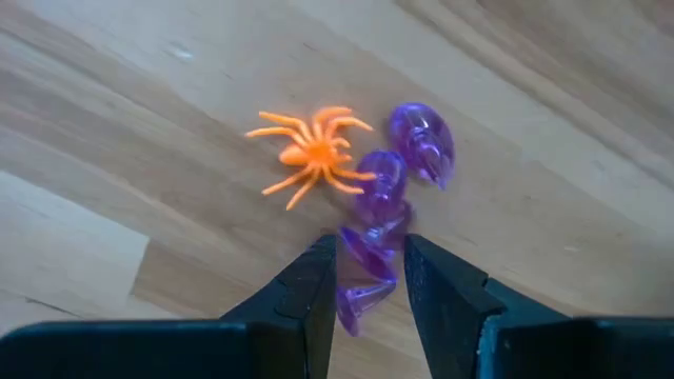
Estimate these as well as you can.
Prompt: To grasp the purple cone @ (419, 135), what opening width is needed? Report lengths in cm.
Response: 1.4

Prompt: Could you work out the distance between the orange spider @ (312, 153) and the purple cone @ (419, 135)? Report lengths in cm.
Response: 2.9

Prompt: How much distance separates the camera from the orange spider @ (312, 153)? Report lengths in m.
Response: 0.094

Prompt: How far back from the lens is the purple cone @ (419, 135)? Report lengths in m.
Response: 0.091

